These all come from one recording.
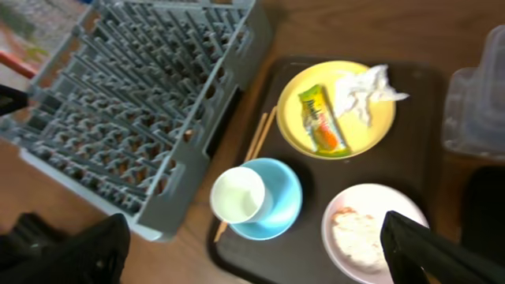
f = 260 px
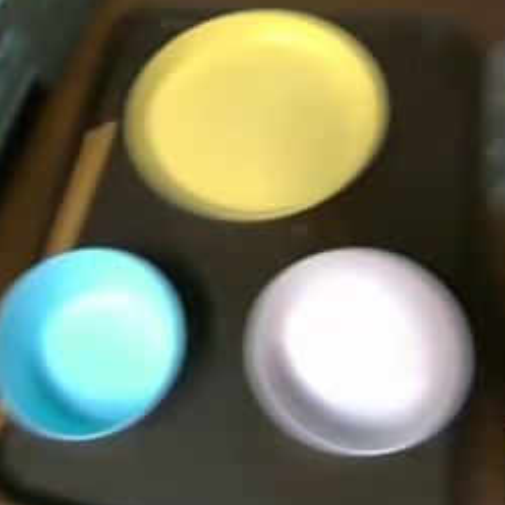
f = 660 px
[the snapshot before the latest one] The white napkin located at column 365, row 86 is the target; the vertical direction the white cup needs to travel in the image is up.
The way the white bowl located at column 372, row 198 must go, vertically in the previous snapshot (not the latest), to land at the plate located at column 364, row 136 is up.
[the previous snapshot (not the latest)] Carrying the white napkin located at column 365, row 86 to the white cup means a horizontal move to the left in the frame.
